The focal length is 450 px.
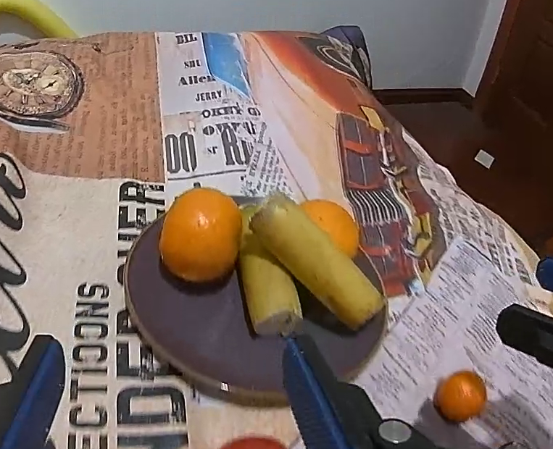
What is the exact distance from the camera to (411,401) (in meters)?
0.289

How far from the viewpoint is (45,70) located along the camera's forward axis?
0.448 meters

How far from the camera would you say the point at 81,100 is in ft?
1.448

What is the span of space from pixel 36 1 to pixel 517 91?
2.024m

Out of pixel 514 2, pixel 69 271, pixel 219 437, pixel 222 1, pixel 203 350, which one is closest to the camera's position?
pixel 219 437

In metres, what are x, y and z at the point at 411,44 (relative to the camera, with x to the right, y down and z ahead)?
(0.624, -0.773, 1.792)

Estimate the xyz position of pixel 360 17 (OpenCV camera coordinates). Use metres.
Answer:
(0.355, -0.781, 1.568)

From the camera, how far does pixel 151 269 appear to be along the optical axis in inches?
12.18

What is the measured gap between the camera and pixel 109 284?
0.305 m

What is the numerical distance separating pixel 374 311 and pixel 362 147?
0.245m

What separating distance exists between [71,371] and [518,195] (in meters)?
1.906

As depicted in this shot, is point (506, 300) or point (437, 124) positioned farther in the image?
point (437, 124)

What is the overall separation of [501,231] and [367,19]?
1399 millimetres

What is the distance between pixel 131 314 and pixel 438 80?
7.068 feet

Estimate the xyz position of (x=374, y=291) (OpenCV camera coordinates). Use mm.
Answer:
(68, 44, 297)

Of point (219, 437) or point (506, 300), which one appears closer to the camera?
point (219, 437)

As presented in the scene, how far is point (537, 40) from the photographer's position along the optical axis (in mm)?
1676

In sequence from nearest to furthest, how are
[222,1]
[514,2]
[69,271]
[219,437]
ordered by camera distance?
[219,437], [69,271], [222,1], [514,2]

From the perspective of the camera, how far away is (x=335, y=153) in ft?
1.528

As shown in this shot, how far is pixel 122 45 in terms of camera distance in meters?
0.533

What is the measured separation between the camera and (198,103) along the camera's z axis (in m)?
0.486

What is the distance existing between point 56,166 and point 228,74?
0.243 m

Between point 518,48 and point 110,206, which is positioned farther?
point 518,48
